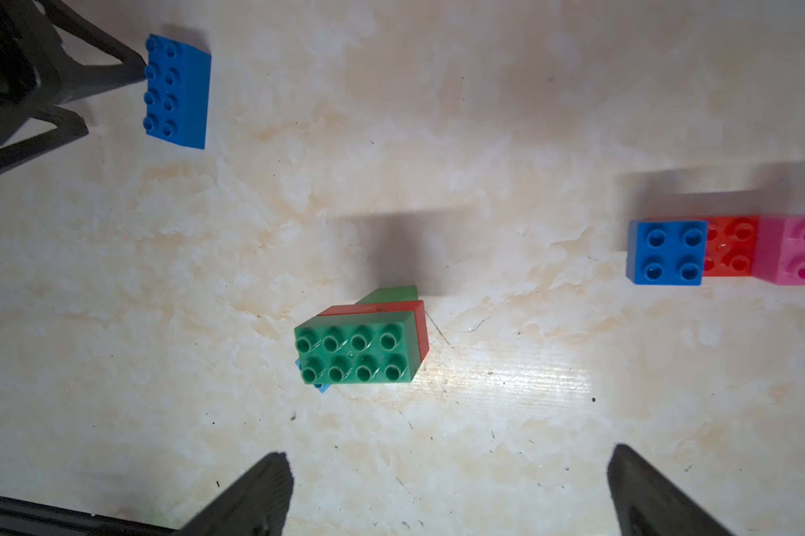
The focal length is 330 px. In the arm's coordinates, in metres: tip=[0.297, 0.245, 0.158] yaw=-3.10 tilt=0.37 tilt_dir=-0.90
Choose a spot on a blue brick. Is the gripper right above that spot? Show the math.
Blue brick: pixel (178, 70)
Going straight down, the gripper lands at: (497, 322)
Error right in the image ≈ -0.222 m
Error up in the image ≈ 0.162 m
Image right, in the arm's axes = (cos(yaw), sin(yaw)) = (cos(-3.10), sin(-3.10)) = (-0.999, -0.042)
Image up, in the arm's axes = (-sin(yaw), cos(yaw)) = (0.042, -0.999)
Move = error right * image right + error up * image up = -0.222 * (-0.999, -0.042) + 0.162 * (0.042, -0.999) = (0.229, -0.153) m
Target = tip + move = (0.297, 0.245) + (0.229, -0.153) = (0.526, 0.092) m
Length of the move = sqrt(0.229^2 + (-0.153)^2) = 0.275 m
Lined up (within 0.02 m)? 0.275 >= 0.02, so no
